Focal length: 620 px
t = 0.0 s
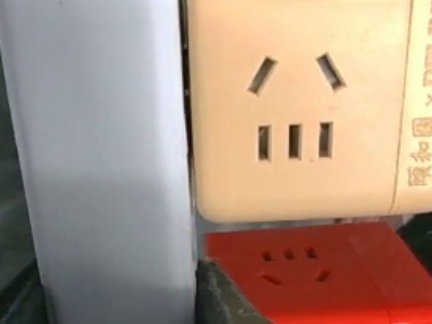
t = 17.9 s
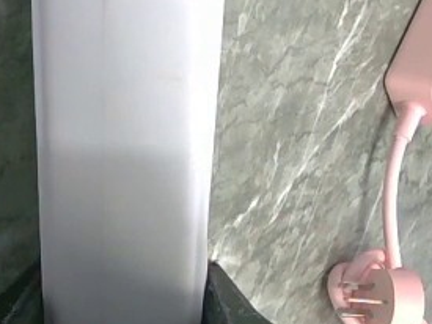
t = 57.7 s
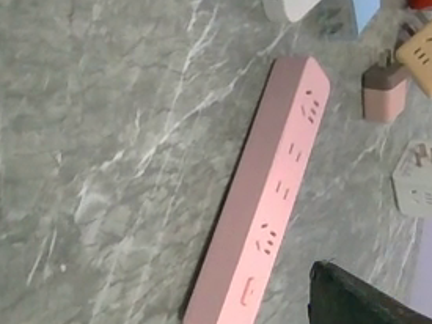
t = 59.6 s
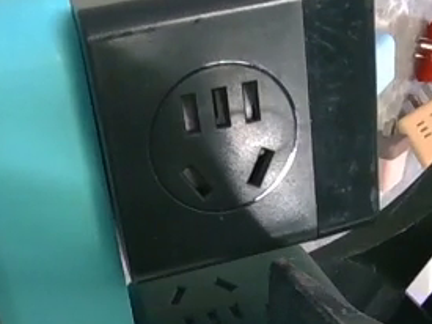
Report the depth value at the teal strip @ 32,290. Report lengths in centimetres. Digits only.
12.8
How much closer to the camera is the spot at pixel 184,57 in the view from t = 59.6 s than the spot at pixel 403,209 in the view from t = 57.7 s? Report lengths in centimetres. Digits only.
57.6
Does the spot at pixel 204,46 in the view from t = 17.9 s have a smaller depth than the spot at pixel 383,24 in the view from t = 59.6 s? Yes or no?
yes
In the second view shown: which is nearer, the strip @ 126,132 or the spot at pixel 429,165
strip @ 126,132
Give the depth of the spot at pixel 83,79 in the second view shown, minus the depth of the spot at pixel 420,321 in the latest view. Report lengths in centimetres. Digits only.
-13.0
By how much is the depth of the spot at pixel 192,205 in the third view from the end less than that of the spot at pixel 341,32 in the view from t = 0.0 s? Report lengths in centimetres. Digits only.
2.3
